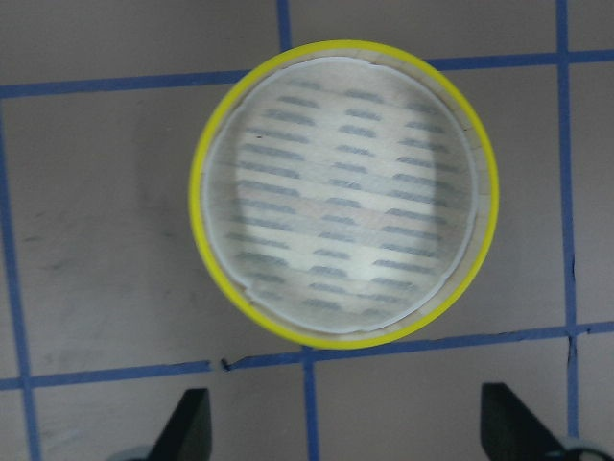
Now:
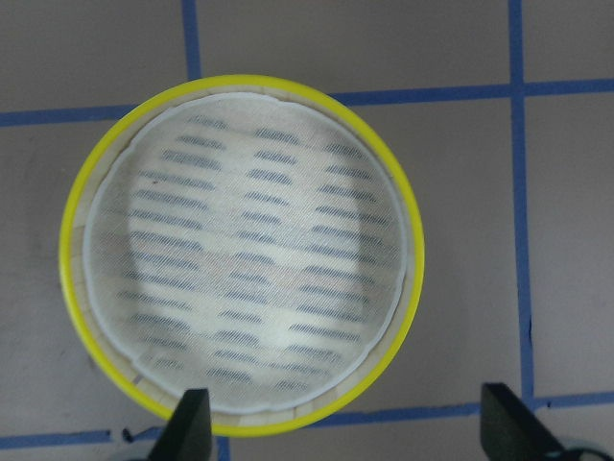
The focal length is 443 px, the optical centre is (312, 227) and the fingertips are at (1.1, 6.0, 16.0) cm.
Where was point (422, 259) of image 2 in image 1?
[496, 197]
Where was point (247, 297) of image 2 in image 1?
[338, 236]
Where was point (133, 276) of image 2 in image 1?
[240, 219]
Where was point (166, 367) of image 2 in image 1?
[269, 297]
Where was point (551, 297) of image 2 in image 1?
[590, 237]
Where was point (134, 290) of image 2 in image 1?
[240, 232]
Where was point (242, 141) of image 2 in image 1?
[334, 101]
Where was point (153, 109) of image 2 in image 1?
[267, 71]
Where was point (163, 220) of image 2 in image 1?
[266, 170]
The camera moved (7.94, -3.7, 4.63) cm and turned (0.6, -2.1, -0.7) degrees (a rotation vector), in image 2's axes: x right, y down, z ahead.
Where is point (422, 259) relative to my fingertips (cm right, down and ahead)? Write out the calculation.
In image 1: (496, 197)
Lens distortion: small
With the camera's turn undone = (496, 197) rotated by (-0.6, 2.1, 0.7) degrees = (516, 204)
Disparity in x = 516 − 422 = 94 px
Pixels from centre = 516 − 312 = 204 px
Depth = (focal length × move right − pixels from centre × move ahead) / disparity = (443 × 7.94 − 204 × 4.63) / 94 = (3517.42 − 944.52) / 94 = 2572.9 / 94 = 27.4 cm
Right of the camera = (x − centre x) × depth / focal length = (422 − 312) × 27.4 / 443 = 6.8 cm
Down from the camera = (y − centre y) × depth / focal length = (259 − 227) × 27.4 / 443 = 2.0 cm
From the fingertips = (right, down, depth) − fingertips = (6.8, 2.0, 27.4) − (1.1, 6.0, 16.0) = (5.7, -4.0, 11.4) cm
Between the fingers? no
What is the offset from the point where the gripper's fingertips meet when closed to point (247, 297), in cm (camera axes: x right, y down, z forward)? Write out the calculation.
In image 1: (338, 236)
Lens distortion: small
With the camera's turn undone = (338, 236) rotated by (-0.6, 2.1, 0.7) degrees = (354, 241)
Disparity in x = 354 − 247 = 107 px
Pixels from centre = 354 − 312 = 42 px
Depth = (focal length × move right − pixels from centre × move ahead) / disparity = (443 × 7.94 − 42 × 4.63) / 107 = (3517.42 − 194.46) / 107 = 3322.96 / 107 = 31.1 cm
Right of the camera = (x − centre x) × depth / focal length = (247 − 312) × 31.1 / 443 = -4.6 cm
Down from the camera = (y − centre y) × depth / focal length = (297 − 227) × 31.1 / 443 = 4.9 cm
From the fingertips = (right, down, depth) − fingertips = (-4.6, 4.9, 31.1) − (1.1, 6.0, 16.0) = (-5.7, -1.1, 15.1) cm
Between the fingers? no
